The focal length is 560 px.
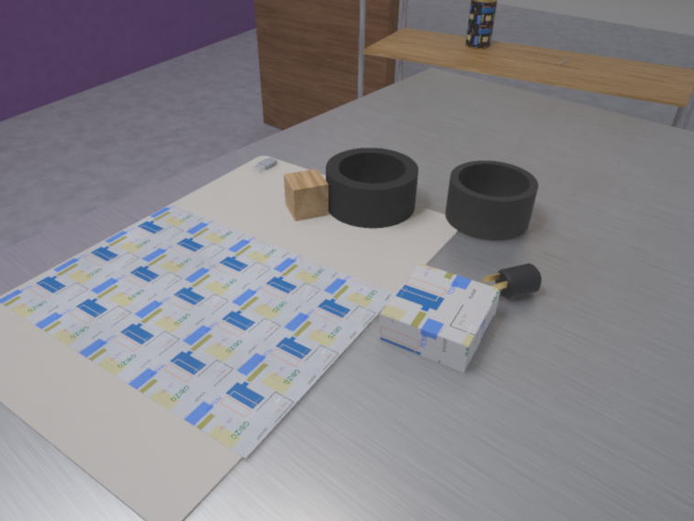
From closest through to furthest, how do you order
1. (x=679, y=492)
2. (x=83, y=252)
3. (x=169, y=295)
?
1. (x=679, y=492)
2. (x=169, y=295)
3. (x=83, y=252)

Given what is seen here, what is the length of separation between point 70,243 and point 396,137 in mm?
458

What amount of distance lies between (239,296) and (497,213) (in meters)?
0.273

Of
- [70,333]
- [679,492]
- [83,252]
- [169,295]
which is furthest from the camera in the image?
[83,252]

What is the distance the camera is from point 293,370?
44.3 cm

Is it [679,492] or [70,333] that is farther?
[70,333]

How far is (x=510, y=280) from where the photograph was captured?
507mm

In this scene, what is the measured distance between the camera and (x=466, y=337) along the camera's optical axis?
437mm

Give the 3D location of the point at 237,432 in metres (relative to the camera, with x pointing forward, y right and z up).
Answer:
(0.395, -0.077, -0.122)

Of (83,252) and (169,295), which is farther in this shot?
(83,252)

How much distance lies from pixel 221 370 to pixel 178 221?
0.237 meters

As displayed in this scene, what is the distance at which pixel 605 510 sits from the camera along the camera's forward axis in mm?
355

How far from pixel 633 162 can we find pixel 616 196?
0.113 meters

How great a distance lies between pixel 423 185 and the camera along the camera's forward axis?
2.292ft

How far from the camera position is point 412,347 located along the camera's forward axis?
46.1 cm

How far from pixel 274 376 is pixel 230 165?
0.384 metres

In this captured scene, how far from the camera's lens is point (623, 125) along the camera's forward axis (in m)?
0.861

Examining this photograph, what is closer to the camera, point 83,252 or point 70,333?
point 70,333

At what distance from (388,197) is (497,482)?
31.4 cm

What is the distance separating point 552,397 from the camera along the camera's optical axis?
42.8 centimetres

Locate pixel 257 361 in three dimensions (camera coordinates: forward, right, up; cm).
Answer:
(45.0, -7.2, -8.1)

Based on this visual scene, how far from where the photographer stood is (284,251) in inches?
22.65

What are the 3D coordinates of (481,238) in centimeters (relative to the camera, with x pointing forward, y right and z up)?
(59.8, 14.4, 2.3)
